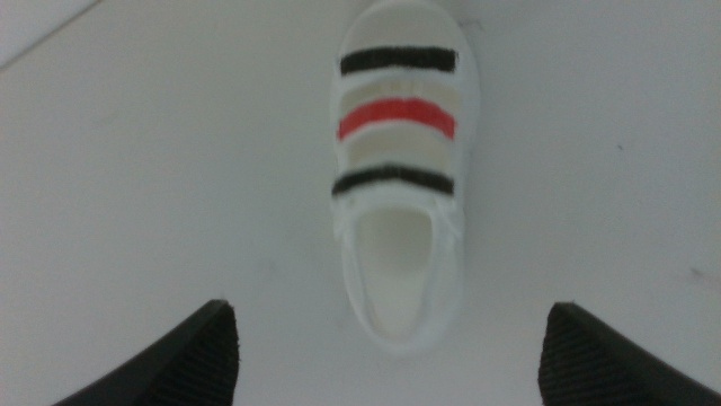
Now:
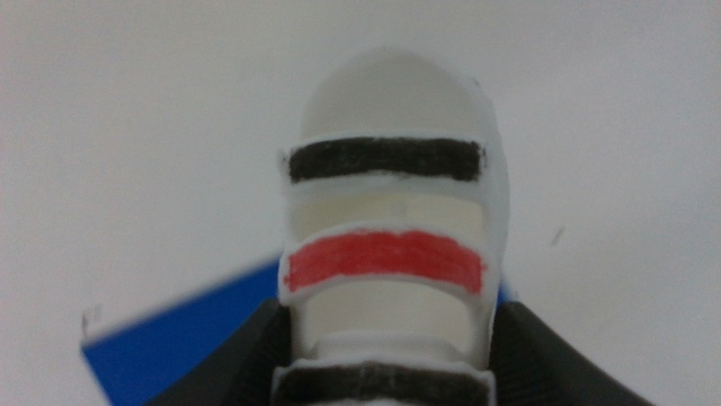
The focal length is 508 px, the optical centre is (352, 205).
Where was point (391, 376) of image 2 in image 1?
moved
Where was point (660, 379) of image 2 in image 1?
out of view
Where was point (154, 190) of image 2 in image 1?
out of view
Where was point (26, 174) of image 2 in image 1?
out of view
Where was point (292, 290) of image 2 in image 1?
moved
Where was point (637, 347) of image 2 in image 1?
out of view
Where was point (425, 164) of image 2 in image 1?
moved
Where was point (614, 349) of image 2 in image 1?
out of view
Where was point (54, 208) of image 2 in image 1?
out of view
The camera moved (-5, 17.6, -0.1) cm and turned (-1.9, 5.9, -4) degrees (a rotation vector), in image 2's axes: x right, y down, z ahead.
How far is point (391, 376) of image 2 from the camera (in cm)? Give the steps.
In image 1: it moved, so can't triangulate
Depth by eye ~ 8.7 cm
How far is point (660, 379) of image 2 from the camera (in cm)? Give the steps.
In image 1: out of view, so can't triangulate
Depth by eye ~ 21.6 cm
